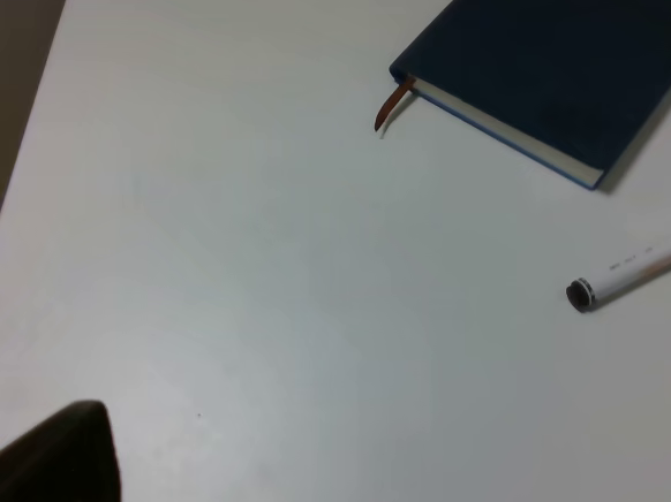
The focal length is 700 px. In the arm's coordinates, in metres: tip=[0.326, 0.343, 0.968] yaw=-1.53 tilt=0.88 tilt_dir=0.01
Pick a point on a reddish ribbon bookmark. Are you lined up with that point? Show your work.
Reddish ribbon bookmark: at (406, 86)
Spot straight below the gripper: below the image
Offset right in the image ≈ 0.027 m
Offset up in the image ≈ 0.279 m
Image right, in the arm's axes = (cos(yaw), sin(yaw)) = (cos(-1.53), sin(-1.53)) = (0.041, -0.999)
Image up, in the arm's axes = (-sin(yaw), cos(yaw)) = (0.999, 0.041)
Move = offset right × image right + offset up × image up = 0.027 × (0.041, -0.999) + 0.279 × (0.999, 0.041) = (0.280, -0.016) m
Goal = tip + move = (0.326, 0.343) + (0.280, -0.016) = (0.606, 0.327) m
Distance to move = √(0.280² + (-0.016)²) = 0.280 m
Lined up (within 0.02 m)? 0.280 ≥ 0.02, so no
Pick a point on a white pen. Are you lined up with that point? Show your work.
White pen: at (588, 291)
Spot straight below the gripper: below the image
Offset right in the image ≈ 0.120 m
Offset up in the image ≈ 0.131 m
Image right, in the arm's axes = (cos(yaw), sin(yaw)) = (cos(-1.53), sin(-1.53)) = (0.041, -0.999)
Image up, in the arm's axes = (-sin(yaw), cos(yaw)) = (0.999, 0.041)
Move = offset right × image right + offset up × image up = 0.120 × (0.041, -0.999) + 0.131 × (0.999, 0.041) = (0.136, -0.115) m
Goal = tip + move = (0.326, 0.343) + (0.136, -0.115) = (0.462, 0.228) m
Distance to move = √(0.136² + (-0.115)²) = 0.178 m
Lined up (within 0.02 m)? 0.178 ≥ 0.02, so no
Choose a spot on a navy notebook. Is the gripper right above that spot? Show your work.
Navy notebook: at (559, 73)
Spot straight below the gripper: below the image
Offset right in the image ≈ 0.123 m
Offset up in the image ≈ 0.280 m
Image right, in the arm's axes = (cos(yaw), sin(yaw)) = (cos(-1.53), sin(-1.53)) = (0.041, -0.999)
Image up, in the arm's axes = (-sin(yaw), cos(yaw)) = (0.999, 0.041)
Move = offset right × image right + offset up × image up = 0.123 × (0.041, -0.999) + 0.280 × (0.999, 0.041) = (0.285, -0.111) m
Goal = tip + move = (0.326, 0.343) + (0.285, -0.111) = (0.611, 0.232) m
Distance to move = √(0.285² + (-0.111)²) = 0.306 m
Lined up (within 0.02 m)? 0.306 ≥ 0.02, so no
